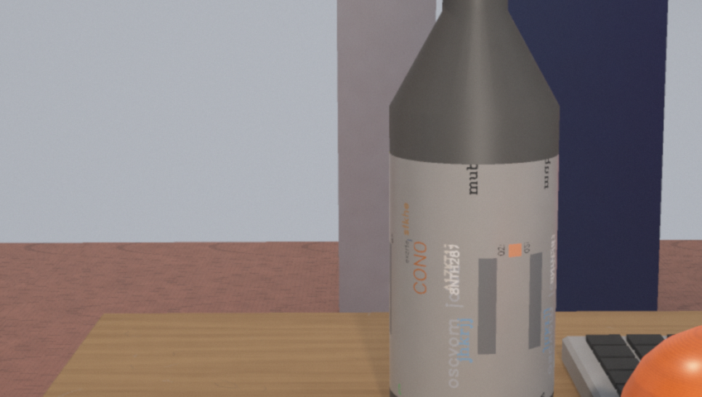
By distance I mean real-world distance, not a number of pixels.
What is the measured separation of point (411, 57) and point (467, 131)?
335.6cm

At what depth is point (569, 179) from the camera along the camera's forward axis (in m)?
3.590

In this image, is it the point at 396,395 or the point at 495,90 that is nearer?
the point at 495,90

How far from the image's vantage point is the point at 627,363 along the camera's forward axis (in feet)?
1.898

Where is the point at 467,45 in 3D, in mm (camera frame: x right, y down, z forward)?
(45, -59, 512)

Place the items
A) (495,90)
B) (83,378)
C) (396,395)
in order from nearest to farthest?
1. (495,90)
2. (396,395)
3. (83,378)

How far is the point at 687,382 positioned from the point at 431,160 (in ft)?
0.471

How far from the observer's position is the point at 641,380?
426 mm

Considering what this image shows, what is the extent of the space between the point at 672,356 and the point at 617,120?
321.0cm

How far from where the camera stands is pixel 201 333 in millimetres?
691

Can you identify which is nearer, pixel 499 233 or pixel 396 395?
pixel 499 233

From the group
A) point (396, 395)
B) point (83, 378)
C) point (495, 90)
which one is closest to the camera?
point (495, 90)

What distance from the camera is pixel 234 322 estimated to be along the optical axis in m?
0.712

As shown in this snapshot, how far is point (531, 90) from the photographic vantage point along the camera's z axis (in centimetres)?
51.3

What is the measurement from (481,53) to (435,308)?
0.331ft

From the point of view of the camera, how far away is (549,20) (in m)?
3.516

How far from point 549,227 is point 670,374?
0.120m

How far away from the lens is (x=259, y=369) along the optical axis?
0.630 meters

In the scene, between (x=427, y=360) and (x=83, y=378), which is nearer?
(x=427, y=360)

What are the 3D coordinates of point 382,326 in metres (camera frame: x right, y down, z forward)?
(0.017, 0.068, 0.703)

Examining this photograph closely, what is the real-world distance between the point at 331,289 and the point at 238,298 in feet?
1.034

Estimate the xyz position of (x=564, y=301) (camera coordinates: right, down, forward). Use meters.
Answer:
(0.587, 0.283, 3.650)

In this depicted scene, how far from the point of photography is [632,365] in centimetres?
57.6
